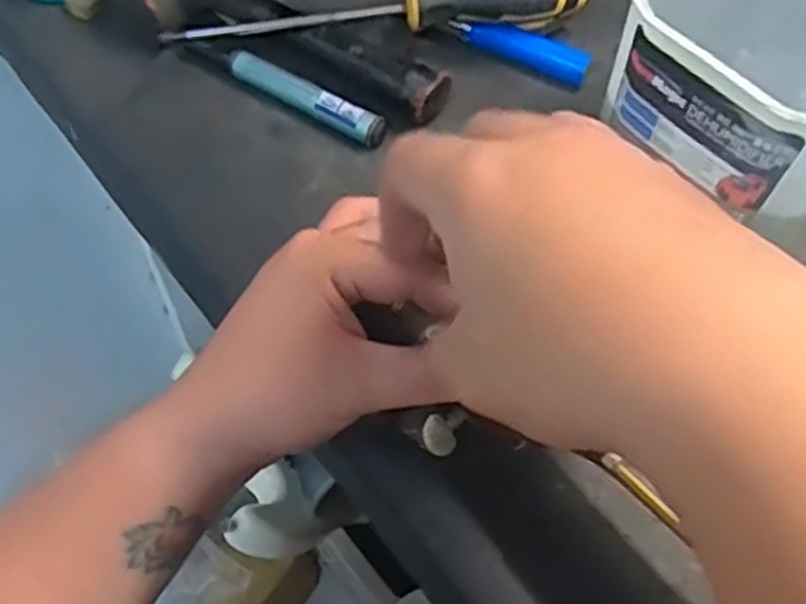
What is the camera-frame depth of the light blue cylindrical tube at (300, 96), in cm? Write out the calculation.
Opposite edges: (195, 43), (385, 138)
Actual size across the view ≈ 12.7 cm
Size in pixels = √((385 - 195)² + (138 - 43)²) = 212 px
Focal length ≈ 810 px
Depth = focal length × actual size / size in pixels = 810 × 12.7 / 212 = 48.5 cm
